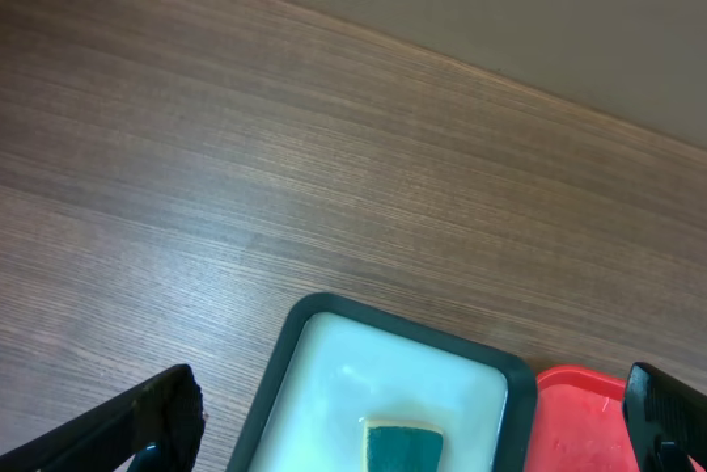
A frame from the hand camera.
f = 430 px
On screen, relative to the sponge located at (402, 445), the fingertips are higher.
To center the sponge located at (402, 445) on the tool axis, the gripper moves 0.7 centimetres to the left and 18.2 centimetres down.
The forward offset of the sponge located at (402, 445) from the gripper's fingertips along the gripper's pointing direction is 12.6 centimetres.
